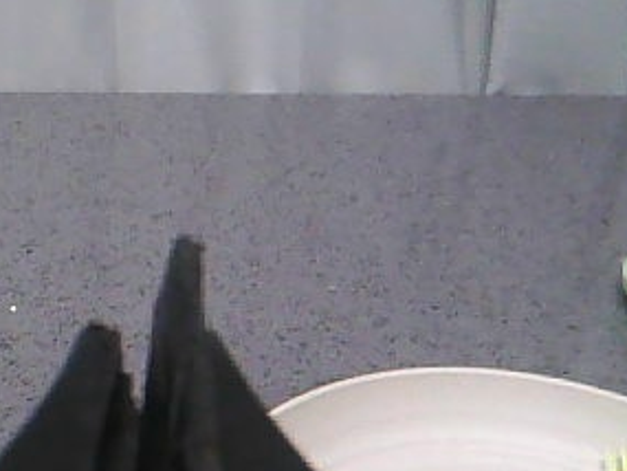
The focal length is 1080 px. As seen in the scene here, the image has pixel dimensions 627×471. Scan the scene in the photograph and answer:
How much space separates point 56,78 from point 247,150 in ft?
0.552

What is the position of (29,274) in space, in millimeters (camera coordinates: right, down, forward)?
(-141, 20, 529)

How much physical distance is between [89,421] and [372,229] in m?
0.503

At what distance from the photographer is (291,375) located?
1.552ft

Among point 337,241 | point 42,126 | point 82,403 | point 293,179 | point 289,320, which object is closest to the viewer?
point 82,403

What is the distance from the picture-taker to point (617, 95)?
795 millimetres

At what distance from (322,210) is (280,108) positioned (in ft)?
0.497

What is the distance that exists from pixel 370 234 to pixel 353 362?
0.120m

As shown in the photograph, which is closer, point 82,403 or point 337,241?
point 82,403

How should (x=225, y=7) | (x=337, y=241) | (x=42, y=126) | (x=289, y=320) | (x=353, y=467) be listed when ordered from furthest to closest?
(x=225, y=7)
(x=42, y=126)
(x=337, y=241)
(x=289, y=320)
(x=353, y=467)

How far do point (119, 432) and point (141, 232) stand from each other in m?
0.478

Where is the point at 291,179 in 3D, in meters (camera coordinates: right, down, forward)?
(-0.013, -0.033, 0.645)

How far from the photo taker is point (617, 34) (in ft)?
2.556

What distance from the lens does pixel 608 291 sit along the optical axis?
0.554 meters

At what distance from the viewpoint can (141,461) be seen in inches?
4.52

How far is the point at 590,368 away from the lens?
497mm

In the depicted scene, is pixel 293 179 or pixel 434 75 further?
pixel 434 75

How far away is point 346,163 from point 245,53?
14.2 cm

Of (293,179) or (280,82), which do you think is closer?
(293,179)

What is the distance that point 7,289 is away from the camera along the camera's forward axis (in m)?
0.515

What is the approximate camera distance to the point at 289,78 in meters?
0.773

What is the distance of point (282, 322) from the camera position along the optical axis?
51.0 cm

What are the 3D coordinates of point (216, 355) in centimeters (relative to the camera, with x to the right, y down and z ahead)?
(-1.0, 1.2, 11.0)
